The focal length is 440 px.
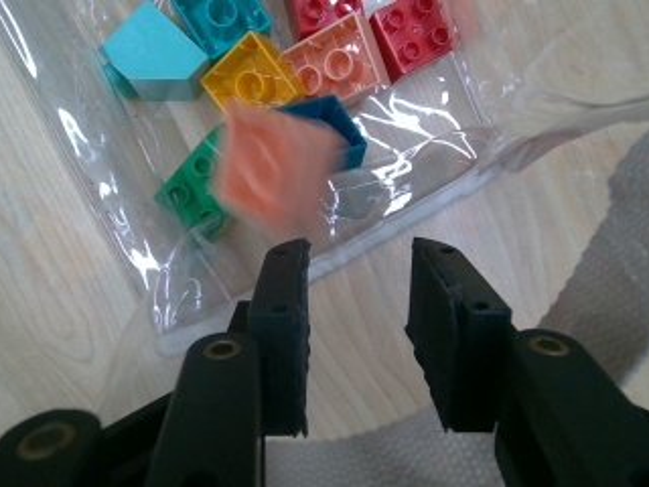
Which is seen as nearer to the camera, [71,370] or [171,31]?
[171,31]

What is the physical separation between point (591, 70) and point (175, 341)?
10.57 inches

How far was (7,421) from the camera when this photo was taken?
19.8 centimetres

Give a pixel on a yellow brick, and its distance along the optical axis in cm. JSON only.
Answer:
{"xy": [248, 78], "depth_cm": 18.6}

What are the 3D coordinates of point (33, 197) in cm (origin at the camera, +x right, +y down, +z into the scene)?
(-13.0, -2.0, 19.5)

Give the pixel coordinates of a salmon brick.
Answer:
(274, 169)

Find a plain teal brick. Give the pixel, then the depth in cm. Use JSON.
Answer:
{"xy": [153, 55], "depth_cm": 17.2}

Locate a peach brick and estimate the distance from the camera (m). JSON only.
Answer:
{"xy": [341, 63], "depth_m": 0.193}

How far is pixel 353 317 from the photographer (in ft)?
0.747

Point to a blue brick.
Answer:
[341,126]

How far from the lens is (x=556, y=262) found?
0.250 m

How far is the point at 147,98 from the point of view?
0.192m

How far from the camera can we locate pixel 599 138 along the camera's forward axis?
25.2 centimetres

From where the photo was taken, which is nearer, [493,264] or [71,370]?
[71,370]

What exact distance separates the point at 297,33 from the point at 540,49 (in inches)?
5.45

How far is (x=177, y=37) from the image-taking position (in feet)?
0.568

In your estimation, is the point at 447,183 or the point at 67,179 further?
the point at 447,183

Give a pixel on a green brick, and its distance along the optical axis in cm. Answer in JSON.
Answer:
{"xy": [187, 191], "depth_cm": 18.7}

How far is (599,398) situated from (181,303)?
187mm

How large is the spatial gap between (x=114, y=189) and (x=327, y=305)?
4.52 inches

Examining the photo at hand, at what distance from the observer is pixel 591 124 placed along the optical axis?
0.822ft

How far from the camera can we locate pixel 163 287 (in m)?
0.208

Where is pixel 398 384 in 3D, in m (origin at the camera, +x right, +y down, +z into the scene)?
(0.039, 0.075, 0.235)
